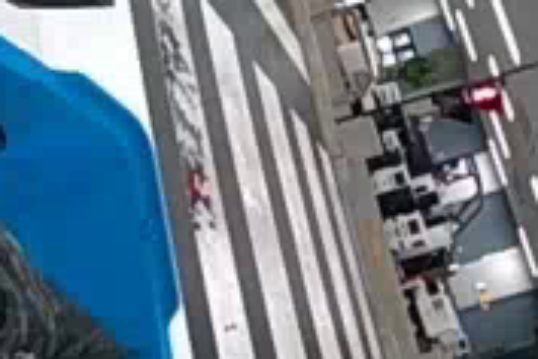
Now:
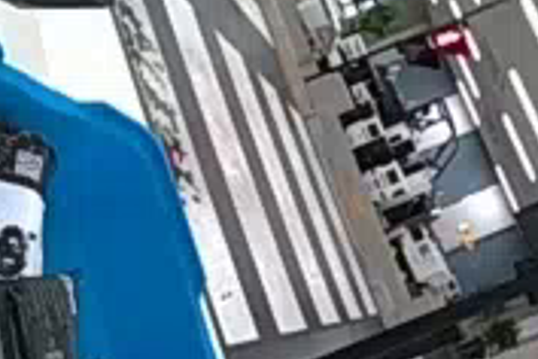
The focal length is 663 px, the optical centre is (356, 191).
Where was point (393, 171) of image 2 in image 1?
[415, 222]
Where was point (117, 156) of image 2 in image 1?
[93, 142]
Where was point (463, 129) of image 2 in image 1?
[490, 187]
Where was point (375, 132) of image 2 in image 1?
[401, 180]
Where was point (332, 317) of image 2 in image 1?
out of view
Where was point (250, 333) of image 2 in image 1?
out of view
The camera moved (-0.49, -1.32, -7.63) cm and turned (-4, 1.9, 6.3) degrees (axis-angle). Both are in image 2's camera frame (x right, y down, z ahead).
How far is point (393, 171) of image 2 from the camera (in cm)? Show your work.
Same point in image 1: (415, 222)
Lens distortion: small
Without the rotation = (415, 222) rotated by (4, -1.9, -6.3) degrees = (393, 170)
Parallax in y = 170 - 171 = -1 px, too small to triangulate
Estimated depth ≈ 970.2 cm
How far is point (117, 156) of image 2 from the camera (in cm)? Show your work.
Same point in image 1: (93, 142)
Lens distortion: small
Without the rotation = (93, 142) rotated by (4, -1.9, -6.3) degrees = (59, 125)
Parallax in x = 59 - 117 = -58 px
Pixels from centre = 59 - 356 = -297 px
Depth = (focal length * move right - pixels from centre * move ahead) / parallax = (663 * (-0.49) - (-297) * (-7.63)) / (-58) = (-324.87 - 2266.11) / (-58) = -2590.98 / (-58) = 44.7 cm
